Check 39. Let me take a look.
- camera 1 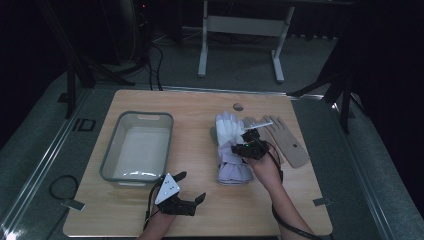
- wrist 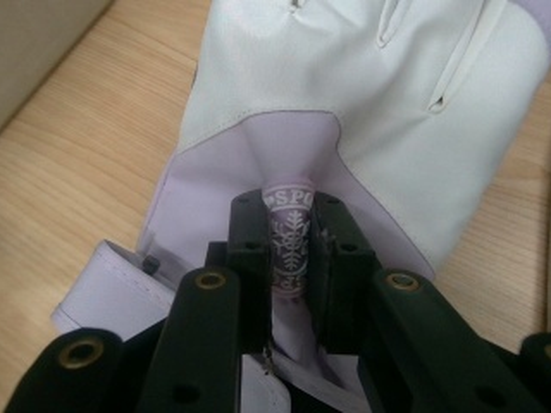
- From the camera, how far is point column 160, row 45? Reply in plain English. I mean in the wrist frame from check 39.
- Looking through the camera, point column 160, row 45 is about 252 millimeters away.
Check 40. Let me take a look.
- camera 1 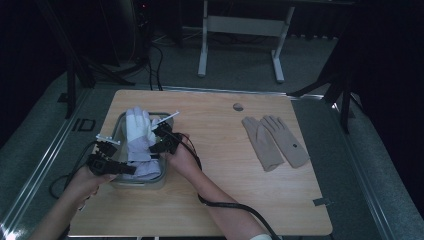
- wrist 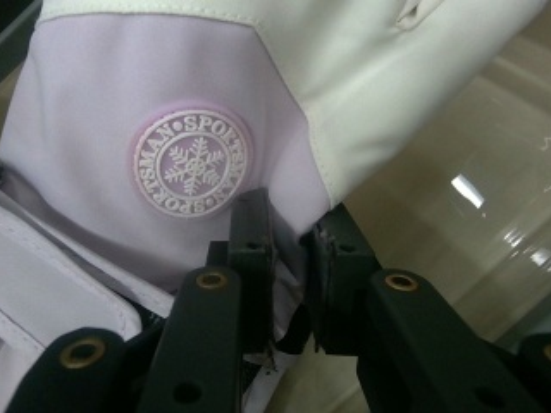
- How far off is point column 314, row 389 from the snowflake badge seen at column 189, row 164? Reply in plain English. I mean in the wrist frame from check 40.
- The straight-line distance between the snowflake badge seen at column 189, row 164 and point column 314, row 389 is 112 millimeters.
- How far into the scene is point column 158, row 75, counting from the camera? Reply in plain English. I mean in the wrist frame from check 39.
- The z-distance from the camera to point column 158, row 75 is 243 millimeters.
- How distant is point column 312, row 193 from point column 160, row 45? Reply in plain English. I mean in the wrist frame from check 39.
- Measured point to point, point column 160, row 45 and point column 312, row 193 are 207 millimeters apart.
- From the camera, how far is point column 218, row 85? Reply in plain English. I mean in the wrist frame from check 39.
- From the lens, point column 218, row 85 is about 99 millimeters away.
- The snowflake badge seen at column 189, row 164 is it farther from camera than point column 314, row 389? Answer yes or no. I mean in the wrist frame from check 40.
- No
